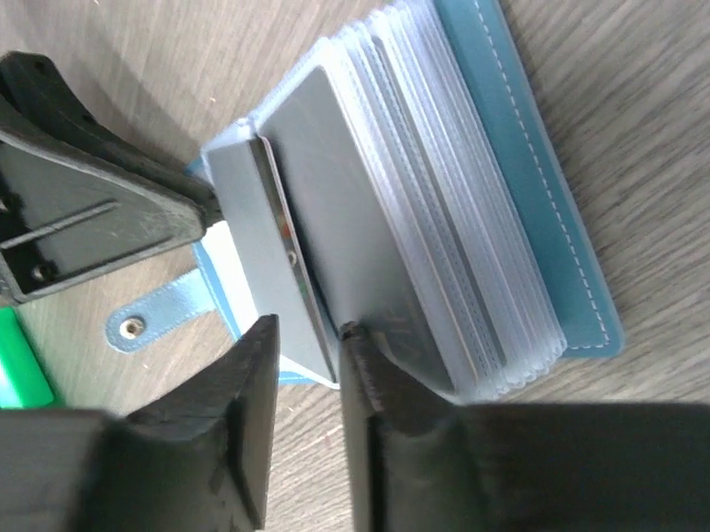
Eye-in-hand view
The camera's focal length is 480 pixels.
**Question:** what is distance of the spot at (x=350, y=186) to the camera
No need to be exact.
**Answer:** 0.12 meters

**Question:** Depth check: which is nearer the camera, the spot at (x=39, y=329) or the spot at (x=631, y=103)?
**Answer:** The spot at (x=631, y=103)

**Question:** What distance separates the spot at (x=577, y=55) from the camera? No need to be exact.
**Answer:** 0.11 meters

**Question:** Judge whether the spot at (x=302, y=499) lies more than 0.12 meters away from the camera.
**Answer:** Yes

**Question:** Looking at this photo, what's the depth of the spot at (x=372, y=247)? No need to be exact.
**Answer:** 0.12 meters

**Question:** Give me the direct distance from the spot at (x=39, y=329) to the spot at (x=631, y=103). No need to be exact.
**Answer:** 0.47 meters

